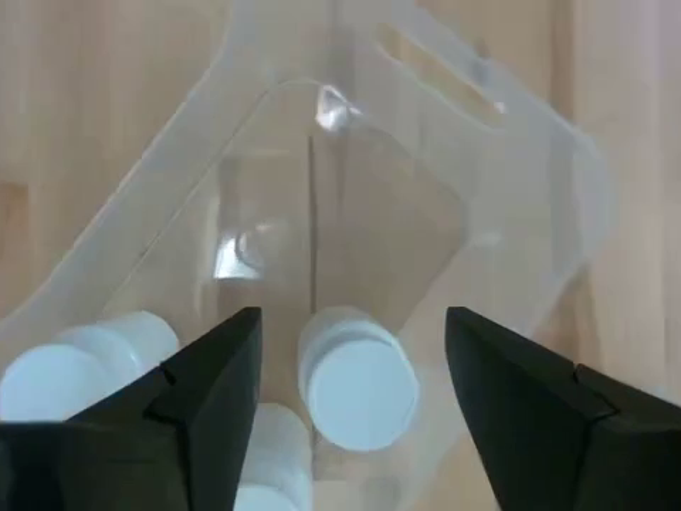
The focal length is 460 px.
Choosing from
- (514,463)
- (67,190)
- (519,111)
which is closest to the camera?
(514,463)

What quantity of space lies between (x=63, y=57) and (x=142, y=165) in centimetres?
6.3

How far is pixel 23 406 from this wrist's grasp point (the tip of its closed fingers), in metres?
0.110

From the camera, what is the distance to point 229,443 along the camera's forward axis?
7.7 cm

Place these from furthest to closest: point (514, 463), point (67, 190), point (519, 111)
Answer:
point (519, 111) → point (67, 190) → point (514, 463)

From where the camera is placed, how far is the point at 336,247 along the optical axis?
0.220 metres

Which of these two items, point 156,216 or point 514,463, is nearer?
point 514,463

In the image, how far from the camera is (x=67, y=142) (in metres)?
0.210

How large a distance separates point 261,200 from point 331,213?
34 mm

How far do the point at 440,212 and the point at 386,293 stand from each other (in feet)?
0.154

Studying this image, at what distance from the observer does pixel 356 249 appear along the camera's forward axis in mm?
221

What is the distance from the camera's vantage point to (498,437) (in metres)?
0.084

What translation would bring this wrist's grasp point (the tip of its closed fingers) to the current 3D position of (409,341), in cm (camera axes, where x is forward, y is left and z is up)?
(11.4, -2.7, -2.2)

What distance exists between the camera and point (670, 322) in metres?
0.235

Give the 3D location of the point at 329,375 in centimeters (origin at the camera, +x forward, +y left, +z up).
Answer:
(14.5, 0.4, -3.8)

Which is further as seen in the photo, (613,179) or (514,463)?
(613,179)

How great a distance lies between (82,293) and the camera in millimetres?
209

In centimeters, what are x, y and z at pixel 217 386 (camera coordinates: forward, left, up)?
(6.9, 1.9, -2.0)

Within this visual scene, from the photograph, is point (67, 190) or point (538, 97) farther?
point (538, 97)

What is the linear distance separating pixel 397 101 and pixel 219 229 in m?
0.106

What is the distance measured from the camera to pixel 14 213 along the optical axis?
20.7 cm

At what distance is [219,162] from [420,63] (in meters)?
0.109

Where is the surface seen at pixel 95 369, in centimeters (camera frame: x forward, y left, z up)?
(13.9, 7.6, -3.5)

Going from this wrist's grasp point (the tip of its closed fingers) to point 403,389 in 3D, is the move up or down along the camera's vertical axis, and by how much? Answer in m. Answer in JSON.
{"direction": "down", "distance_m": 0.024}

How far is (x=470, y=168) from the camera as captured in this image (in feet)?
0.745

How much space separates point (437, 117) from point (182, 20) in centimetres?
13.1

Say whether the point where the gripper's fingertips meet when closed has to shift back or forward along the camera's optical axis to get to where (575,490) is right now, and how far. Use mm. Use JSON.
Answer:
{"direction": "back", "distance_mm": 45}
